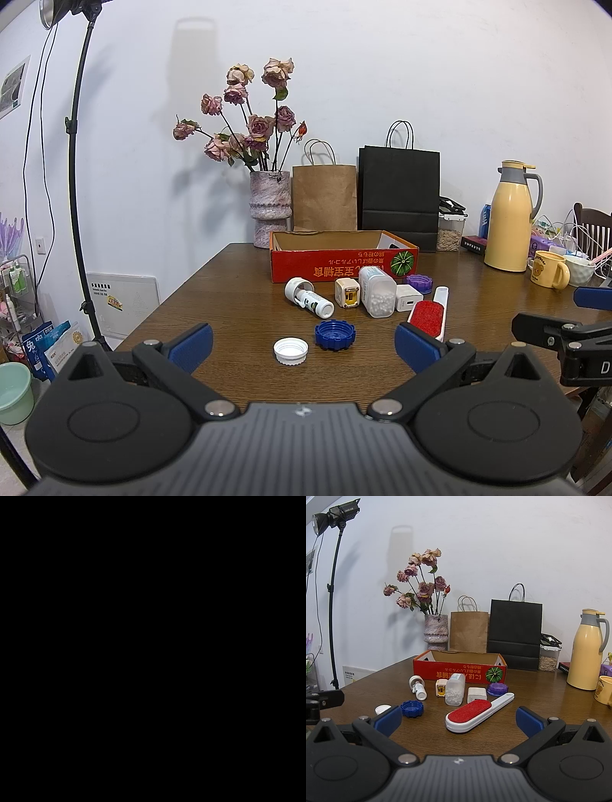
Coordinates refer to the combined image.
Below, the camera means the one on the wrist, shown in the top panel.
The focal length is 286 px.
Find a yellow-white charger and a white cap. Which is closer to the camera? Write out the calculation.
Yellow-white charger: pixel (347, 292), depth ~ 47.1 cm
White cap: pixel (291, 351), depth ~ 32.6 cm
Depths: 32.6 < 47.1
Closer to the camera: white cap
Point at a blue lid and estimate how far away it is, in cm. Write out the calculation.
Position in the image: (335, 334)
Edges: (315, 335), (355, 335)
Apparent span = 355 - 315 = 40 px
Actual span ~ 5.3 cm
Distance = focal length * actual span / apparent span = 286 * 5.3 / 40 = 37.9 cm
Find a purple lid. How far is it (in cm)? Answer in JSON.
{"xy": [419, 283], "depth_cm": 53.1}
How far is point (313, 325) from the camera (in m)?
0.42
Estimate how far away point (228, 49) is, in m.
0.81
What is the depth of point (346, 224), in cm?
89.0
